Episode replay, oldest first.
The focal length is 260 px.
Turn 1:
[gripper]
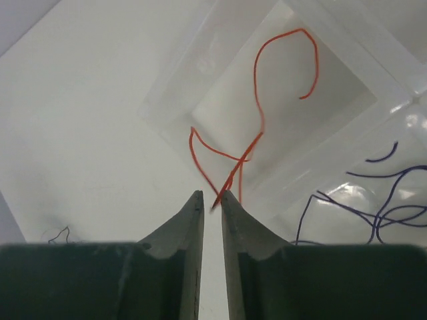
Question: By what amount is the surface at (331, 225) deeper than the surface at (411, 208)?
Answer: 0.041 m, approximately.

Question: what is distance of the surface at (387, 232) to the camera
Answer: Estimated at 0.212 m.

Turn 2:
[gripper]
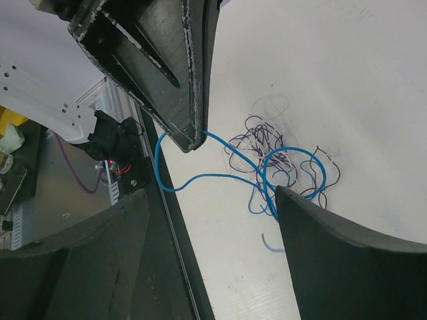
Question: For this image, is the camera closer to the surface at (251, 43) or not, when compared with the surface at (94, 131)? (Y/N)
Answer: N

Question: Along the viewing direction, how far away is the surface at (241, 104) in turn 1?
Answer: Depth: 0.240 m.

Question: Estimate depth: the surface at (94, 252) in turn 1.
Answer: The camera is 0.033 m from the surface at (94, 252) in turn 1.

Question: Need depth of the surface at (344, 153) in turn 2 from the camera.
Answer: I'd say 0.405 m.

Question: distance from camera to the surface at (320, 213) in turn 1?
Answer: 0.238 m, roughly.

